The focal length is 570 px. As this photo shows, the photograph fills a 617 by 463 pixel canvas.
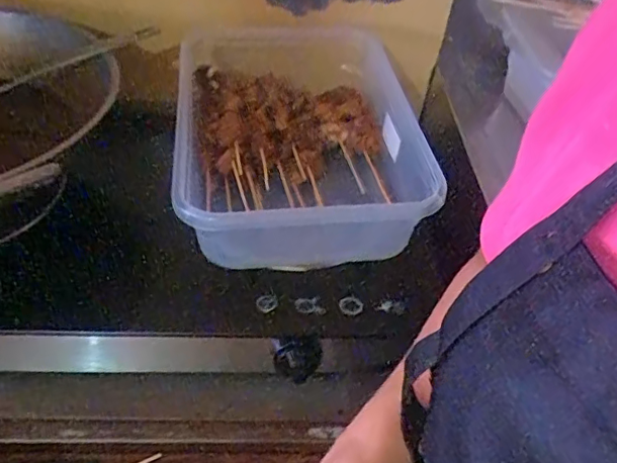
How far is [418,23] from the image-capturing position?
2.410ft

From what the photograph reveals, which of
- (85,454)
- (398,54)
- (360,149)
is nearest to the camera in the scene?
(85,454)

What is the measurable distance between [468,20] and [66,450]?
2.154 ft

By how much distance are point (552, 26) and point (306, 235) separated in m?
0.45

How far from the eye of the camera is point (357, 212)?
49.6 cm

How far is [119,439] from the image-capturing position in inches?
22.12

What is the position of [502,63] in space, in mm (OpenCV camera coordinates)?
(244, -212, 719)

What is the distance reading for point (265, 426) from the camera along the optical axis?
578 mm

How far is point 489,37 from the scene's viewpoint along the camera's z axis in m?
0.70

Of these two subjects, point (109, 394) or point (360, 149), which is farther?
point (360, 149)

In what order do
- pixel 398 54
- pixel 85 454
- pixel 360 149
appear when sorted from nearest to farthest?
pixel 85 454 → pixel 360 149 → pixel 398 54

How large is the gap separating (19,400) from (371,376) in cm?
35.7

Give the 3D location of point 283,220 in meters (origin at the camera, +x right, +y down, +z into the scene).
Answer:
(-0.021, -0.009, 0.488)

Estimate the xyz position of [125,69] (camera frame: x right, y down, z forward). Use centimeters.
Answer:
(-23.8, -21.2, 74.3)

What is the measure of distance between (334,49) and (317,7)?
0.204 ft

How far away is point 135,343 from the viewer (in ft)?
1.86

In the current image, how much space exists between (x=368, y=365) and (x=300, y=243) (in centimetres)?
16.8

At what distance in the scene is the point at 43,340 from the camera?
561 mm

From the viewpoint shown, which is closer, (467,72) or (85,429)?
(85,429)

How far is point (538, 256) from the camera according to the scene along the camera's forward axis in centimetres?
24.8

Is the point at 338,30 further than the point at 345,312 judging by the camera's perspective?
Yes

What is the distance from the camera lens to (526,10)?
27.74 inches

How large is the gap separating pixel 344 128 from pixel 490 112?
20.0cm
